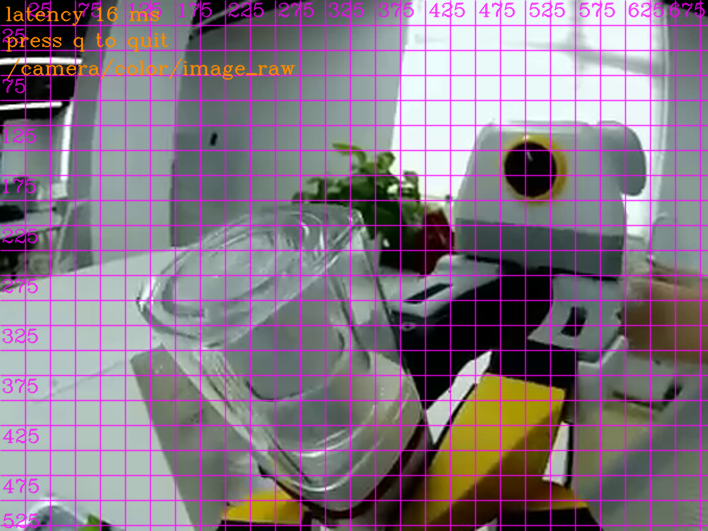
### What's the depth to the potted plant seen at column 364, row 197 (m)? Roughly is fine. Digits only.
0.99

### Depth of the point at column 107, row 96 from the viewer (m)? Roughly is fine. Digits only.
2.15

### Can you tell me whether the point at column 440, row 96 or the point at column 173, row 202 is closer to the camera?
point at column 440, row 96

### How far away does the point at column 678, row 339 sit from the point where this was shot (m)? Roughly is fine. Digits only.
0.18

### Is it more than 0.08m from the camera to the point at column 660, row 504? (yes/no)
Yes

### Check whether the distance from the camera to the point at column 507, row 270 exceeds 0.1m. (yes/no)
Yes

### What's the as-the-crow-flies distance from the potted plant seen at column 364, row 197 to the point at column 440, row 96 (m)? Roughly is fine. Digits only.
1.81

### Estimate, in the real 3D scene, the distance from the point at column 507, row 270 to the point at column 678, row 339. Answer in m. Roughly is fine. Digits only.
0.15

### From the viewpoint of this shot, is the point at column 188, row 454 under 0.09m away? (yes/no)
No

